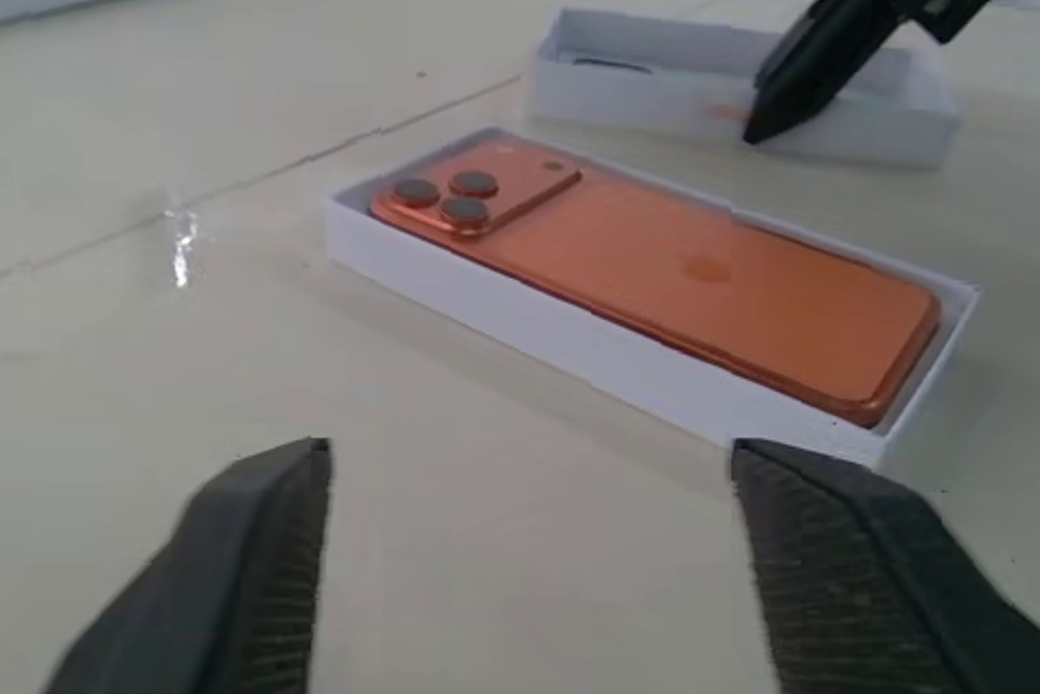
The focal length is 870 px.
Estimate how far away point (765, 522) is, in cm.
9.5
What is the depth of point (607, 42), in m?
0.431
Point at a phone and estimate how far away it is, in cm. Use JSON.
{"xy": [804, 320], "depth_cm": 23.6}
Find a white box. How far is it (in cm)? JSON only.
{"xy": [649, 375], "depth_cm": 22.9}
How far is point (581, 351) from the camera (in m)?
0.239
